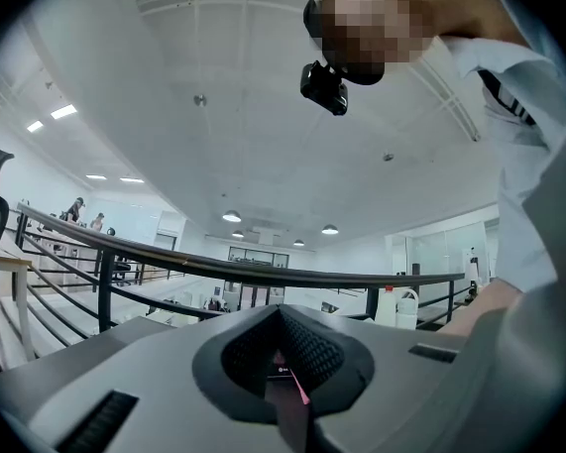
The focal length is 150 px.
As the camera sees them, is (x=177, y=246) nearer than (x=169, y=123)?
No

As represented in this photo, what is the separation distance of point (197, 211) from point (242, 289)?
5348mm

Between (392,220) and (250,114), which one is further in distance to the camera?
(392,220)

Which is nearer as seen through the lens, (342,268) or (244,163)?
(244,163)

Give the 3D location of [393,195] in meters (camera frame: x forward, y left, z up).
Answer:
(3.913, -3.321, 0.944)

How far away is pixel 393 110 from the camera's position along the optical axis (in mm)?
1875

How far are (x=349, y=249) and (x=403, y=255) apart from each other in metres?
2.080

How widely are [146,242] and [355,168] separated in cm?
683.8

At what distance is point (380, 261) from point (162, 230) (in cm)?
774.5

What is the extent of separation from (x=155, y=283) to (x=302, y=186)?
506.5cm

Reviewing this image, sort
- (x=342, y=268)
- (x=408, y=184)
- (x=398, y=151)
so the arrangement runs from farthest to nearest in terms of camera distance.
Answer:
(x=342, y=268) → (x=408, y=184) → (x=398, y=151)

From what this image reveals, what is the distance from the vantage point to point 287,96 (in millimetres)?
2062

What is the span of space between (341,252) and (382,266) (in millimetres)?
2037

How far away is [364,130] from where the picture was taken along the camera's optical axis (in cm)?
244.7

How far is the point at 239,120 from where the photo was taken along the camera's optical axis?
8.500 feet

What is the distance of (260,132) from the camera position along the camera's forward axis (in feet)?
9.431

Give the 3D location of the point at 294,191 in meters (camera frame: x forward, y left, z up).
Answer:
(4.981, -0.401, 1.175)

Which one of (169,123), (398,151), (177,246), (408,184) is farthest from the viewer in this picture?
(177,246)

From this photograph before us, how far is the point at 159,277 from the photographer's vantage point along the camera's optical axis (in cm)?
324.6

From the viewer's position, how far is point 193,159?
3353 mm

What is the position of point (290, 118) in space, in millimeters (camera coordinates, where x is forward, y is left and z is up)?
(2495, -154, 2054)

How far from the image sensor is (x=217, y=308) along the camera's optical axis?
6987 millimetres

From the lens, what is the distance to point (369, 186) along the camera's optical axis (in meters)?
4.101
